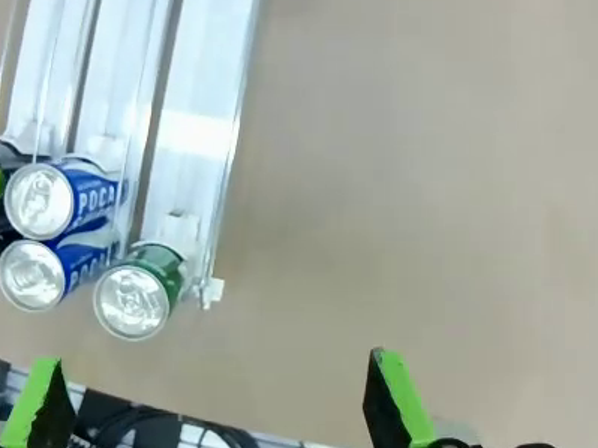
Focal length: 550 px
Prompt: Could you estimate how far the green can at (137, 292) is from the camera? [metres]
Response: 0.350 metres

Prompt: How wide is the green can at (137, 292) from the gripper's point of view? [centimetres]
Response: 4.9 centimetres

